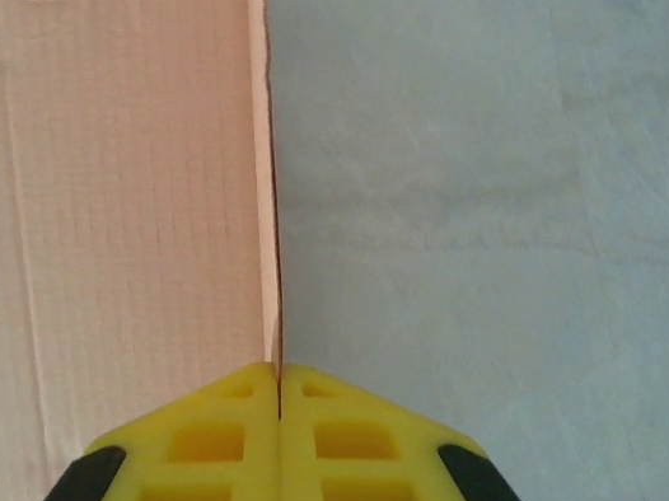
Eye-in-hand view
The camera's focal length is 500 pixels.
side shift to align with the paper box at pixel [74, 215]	Left 5.1 cm.
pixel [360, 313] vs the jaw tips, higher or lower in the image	Higher.
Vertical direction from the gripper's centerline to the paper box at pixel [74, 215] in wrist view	Up.
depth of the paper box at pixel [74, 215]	12.5 cm.
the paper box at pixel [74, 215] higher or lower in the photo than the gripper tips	Higher.
